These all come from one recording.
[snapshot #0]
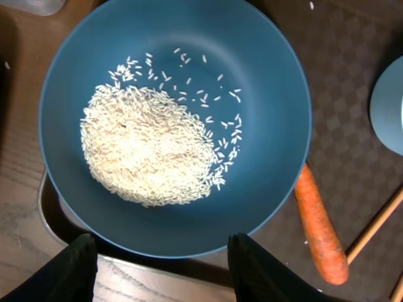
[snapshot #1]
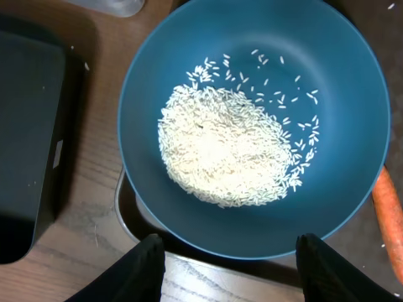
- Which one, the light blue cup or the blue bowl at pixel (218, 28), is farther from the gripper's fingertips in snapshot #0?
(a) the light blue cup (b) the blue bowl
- a
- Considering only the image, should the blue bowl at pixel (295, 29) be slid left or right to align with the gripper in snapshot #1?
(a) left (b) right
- a
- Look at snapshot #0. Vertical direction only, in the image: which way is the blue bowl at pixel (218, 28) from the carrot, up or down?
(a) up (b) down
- a
